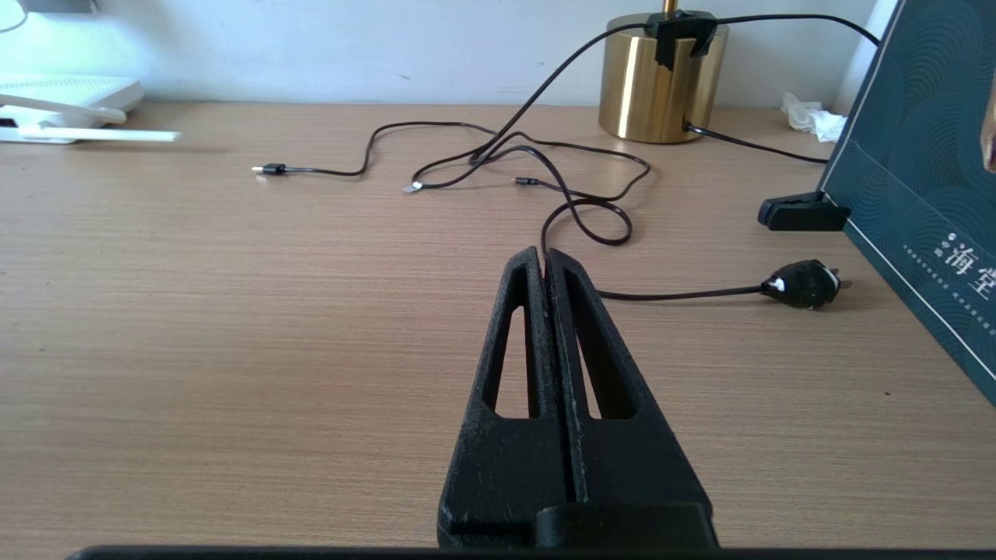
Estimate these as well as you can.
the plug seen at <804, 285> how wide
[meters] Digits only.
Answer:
0.04
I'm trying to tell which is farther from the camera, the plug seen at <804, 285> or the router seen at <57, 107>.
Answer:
router
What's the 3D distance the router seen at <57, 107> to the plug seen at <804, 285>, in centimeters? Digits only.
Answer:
70
